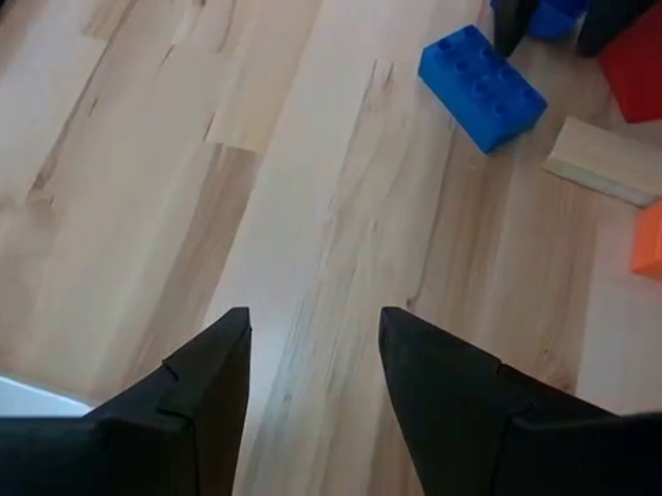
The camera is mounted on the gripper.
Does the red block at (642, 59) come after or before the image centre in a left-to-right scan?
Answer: after
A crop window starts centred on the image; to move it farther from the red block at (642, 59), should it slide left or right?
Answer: left
